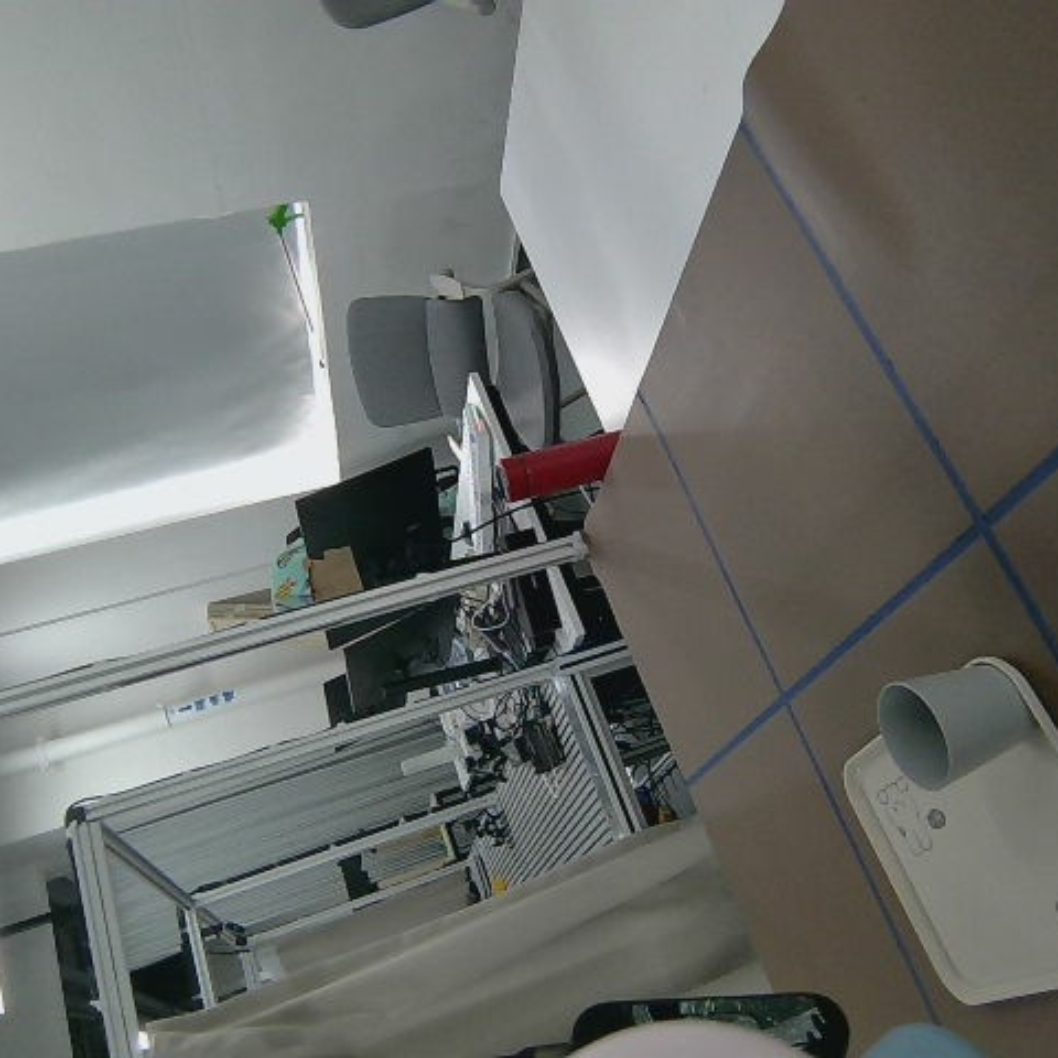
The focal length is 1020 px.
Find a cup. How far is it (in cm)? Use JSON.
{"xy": [946, 721], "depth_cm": 67.3}
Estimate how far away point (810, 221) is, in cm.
80.5
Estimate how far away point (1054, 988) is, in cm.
75.9
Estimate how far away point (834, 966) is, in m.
1.11
